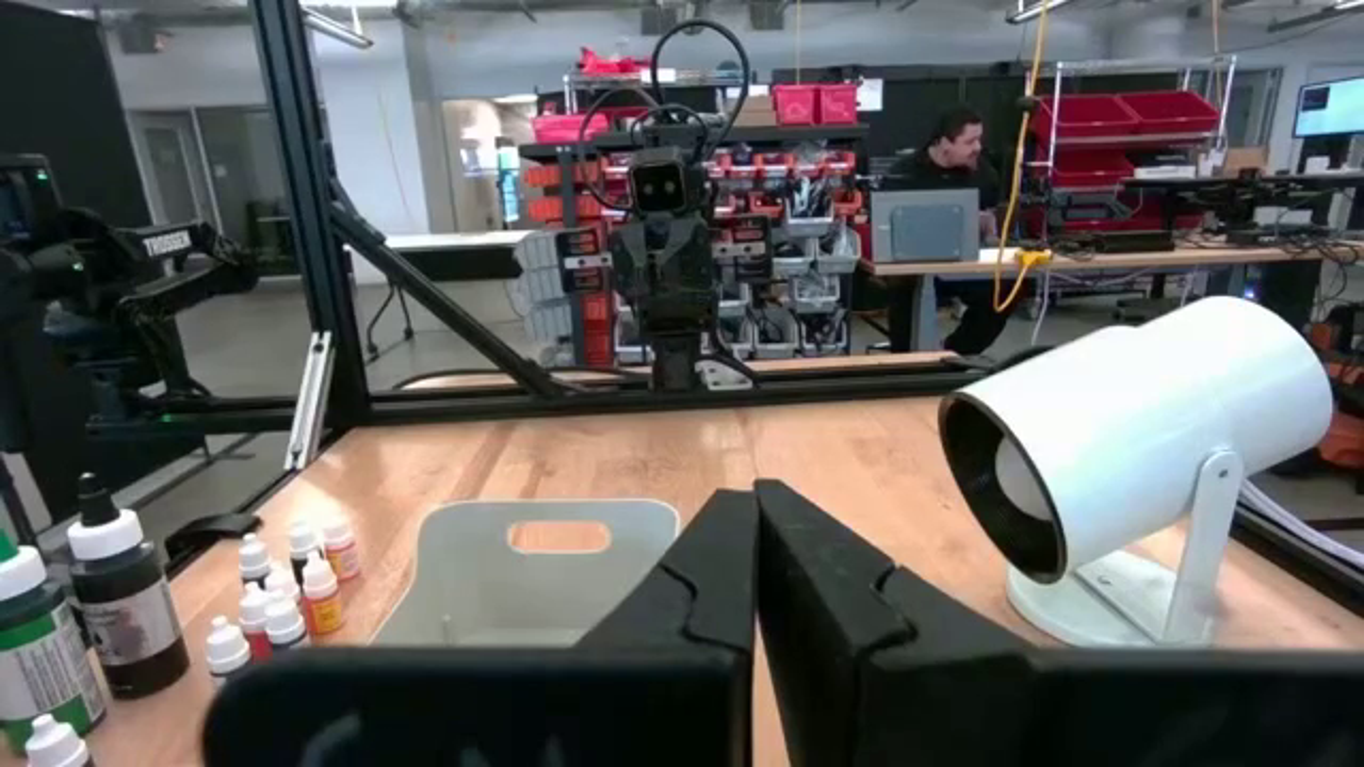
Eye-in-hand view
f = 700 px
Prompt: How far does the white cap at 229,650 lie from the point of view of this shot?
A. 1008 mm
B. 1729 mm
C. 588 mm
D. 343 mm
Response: D

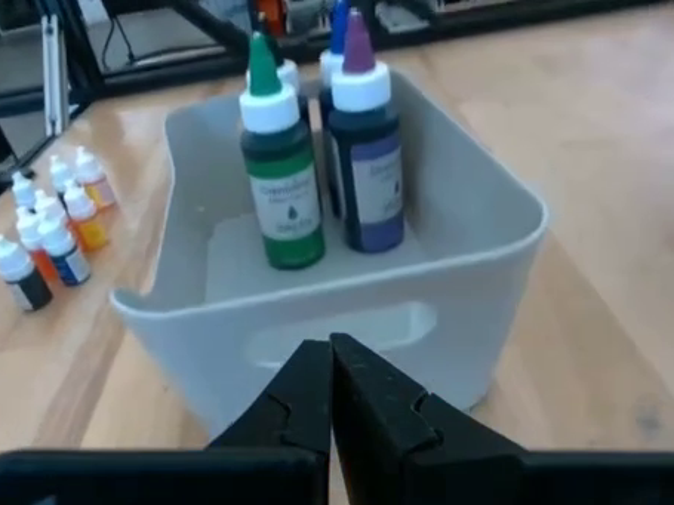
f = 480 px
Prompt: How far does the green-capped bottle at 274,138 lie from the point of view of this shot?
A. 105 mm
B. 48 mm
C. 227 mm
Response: C

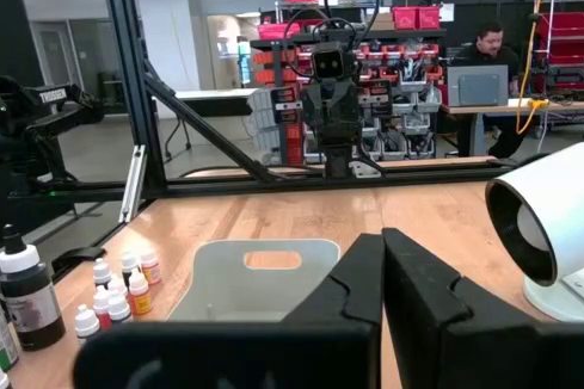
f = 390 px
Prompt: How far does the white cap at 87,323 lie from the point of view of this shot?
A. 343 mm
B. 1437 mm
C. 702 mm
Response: A

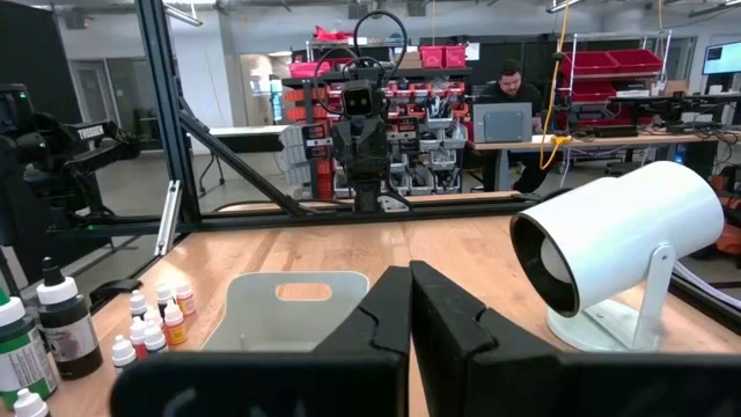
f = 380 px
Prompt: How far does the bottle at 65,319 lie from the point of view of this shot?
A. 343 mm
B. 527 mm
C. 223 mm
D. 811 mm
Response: A

